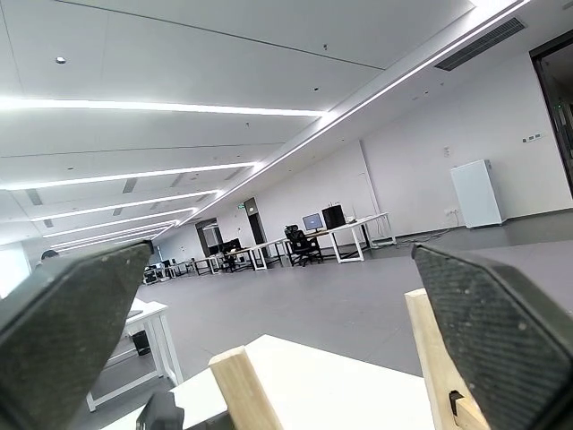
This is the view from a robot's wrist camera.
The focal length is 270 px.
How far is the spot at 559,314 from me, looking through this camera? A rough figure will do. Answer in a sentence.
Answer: From where the picture was taken, the spot at 559,314 is about 5 centimetres away.
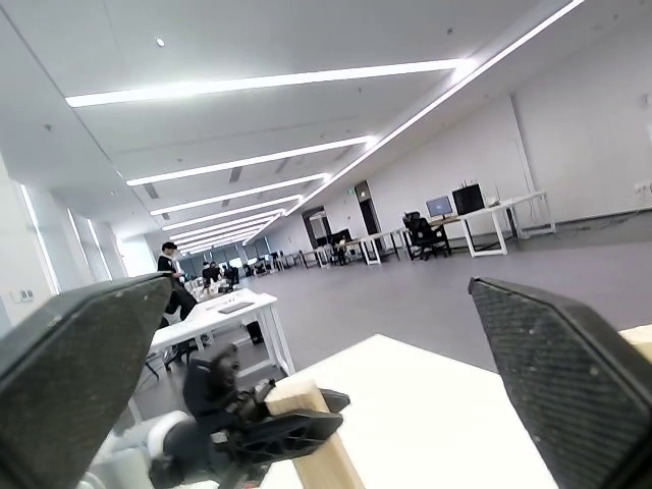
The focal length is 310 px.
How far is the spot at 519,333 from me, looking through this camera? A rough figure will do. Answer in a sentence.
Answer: From where the picture was taken, the spot at 519,333 is about 7 centimetres away.
